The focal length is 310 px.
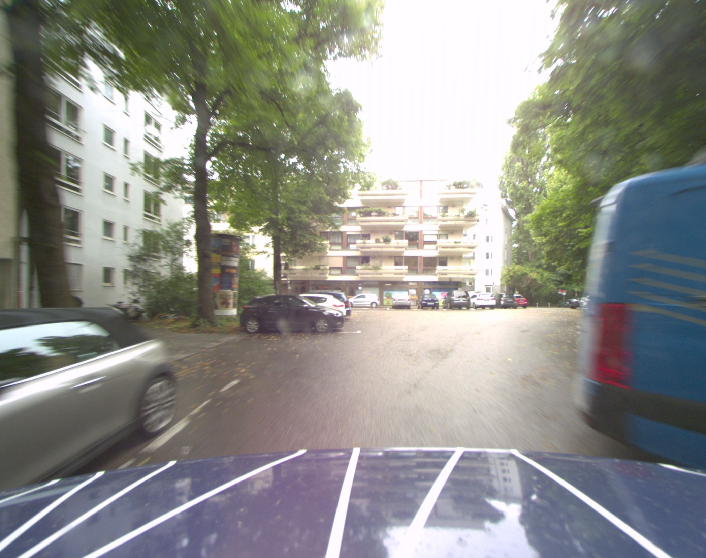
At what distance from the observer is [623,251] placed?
204 cm

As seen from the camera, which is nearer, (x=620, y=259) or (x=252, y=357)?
(x=620, y=259)

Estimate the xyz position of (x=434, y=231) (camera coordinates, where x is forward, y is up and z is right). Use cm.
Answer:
(3353, 513, 879)

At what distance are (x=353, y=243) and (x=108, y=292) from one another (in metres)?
22.6

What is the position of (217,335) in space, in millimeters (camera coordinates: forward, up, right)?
(11152, -2069, -4958)

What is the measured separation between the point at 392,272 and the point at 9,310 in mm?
26714

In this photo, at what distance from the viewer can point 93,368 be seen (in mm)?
3058

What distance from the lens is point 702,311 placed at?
178 cm

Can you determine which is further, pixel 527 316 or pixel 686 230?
pixel 527 316

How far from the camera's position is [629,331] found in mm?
1923

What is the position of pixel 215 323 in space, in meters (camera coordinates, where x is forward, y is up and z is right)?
(12.02, -1.75, -5.39)

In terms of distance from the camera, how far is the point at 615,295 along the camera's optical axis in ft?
6.64

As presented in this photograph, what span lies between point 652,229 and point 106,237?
2235cm

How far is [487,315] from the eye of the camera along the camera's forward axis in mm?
19411

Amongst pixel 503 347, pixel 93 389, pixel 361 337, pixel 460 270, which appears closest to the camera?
pixel 93 389

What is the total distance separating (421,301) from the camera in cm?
2796

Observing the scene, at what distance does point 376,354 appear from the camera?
7.84m

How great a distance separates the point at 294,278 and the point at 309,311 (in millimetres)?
24359

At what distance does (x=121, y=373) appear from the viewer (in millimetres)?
2963

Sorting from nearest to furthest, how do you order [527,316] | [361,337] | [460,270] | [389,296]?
1. [361,337]
2. [527,316]
3. [460,270]
4. [389,296]

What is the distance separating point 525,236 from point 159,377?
179 feet

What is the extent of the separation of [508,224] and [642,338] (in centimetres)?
5874

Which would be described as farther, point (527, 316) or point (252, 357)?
point (527, 316)
